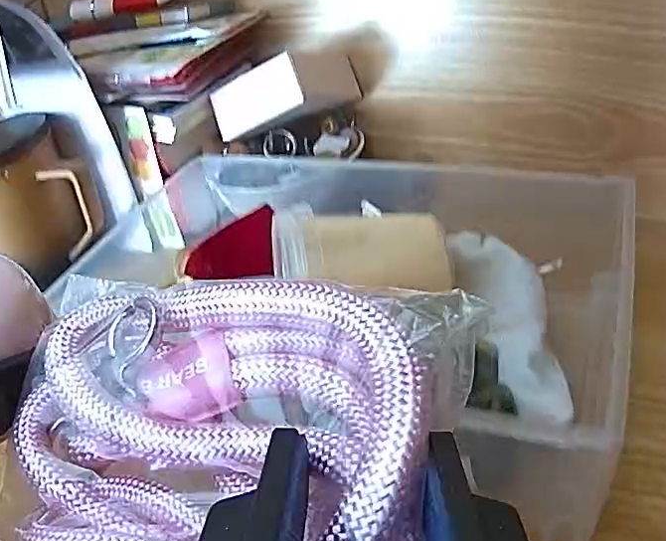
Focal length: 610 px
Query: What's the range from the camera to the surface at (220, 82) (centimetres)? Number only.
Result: 40.4
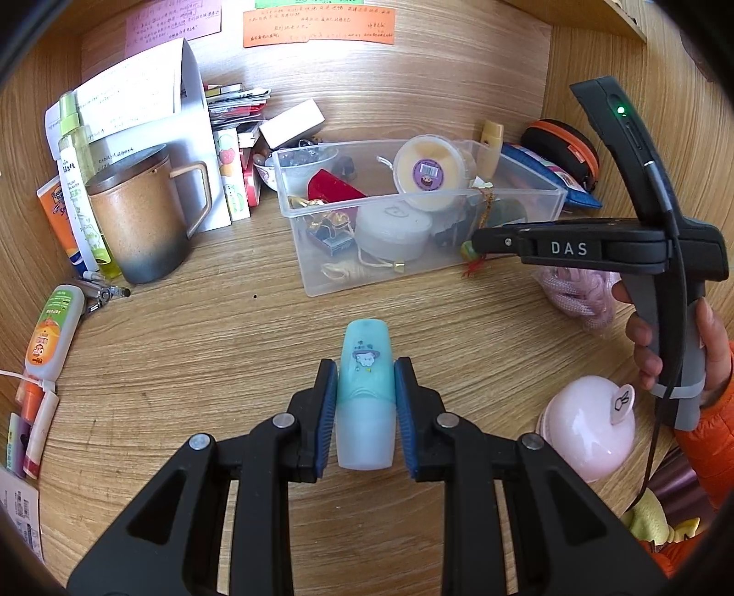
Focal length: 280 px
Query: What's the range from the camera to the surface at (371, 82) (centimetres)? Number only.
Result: 32.0
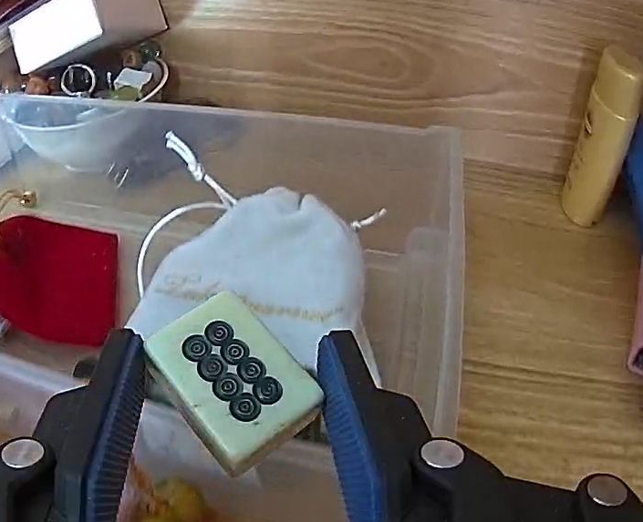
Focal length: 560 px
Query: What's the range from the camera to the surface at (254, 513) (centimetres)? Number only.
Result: 18.9
